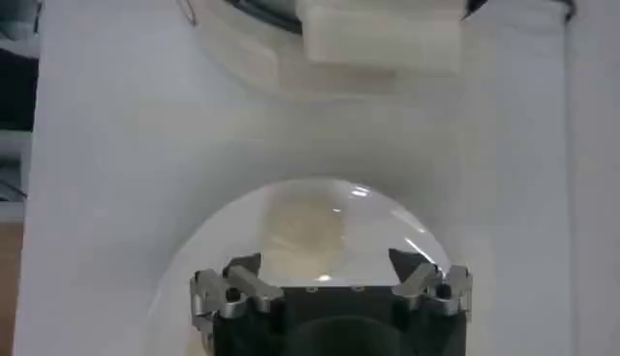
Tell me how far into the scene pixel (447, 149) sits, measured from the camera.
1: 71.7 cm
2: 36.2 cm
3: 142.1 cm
2
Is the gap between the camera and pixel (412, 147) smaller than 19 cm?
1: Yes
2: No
2
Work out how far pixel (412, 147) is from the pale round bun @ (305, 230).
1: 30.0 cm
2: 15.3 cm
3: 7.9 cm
2
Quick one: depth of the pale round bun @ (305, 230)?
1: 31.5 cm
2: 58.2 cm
1
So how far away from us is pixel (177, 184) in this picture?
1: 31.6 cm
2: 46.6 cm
1
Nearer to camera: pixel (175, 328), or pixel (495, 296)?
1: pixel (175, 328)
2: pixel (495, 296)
1
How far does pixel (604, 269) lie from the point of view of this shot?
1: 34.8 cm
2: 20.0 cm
1
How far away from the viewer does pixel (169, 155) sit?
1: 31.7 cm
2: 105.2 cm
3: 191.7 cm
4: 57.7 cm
1
